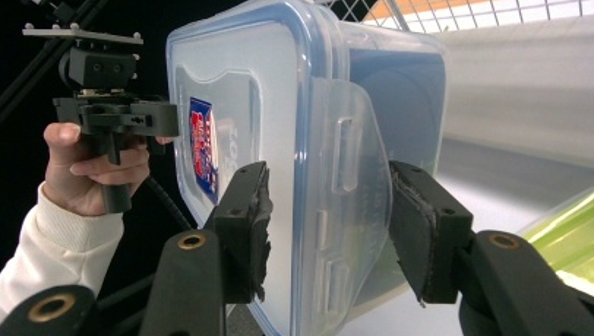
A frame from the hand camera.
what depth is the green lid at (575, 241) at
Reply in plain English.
23.0 centimeters from the camera.
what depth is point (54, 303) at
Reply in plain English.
5.8 centimeters from the camera.
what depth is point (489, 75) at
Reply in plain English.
34.8 centimeters from the camera.
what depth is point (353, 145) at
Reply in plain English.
8.4 centimeters from the camera.
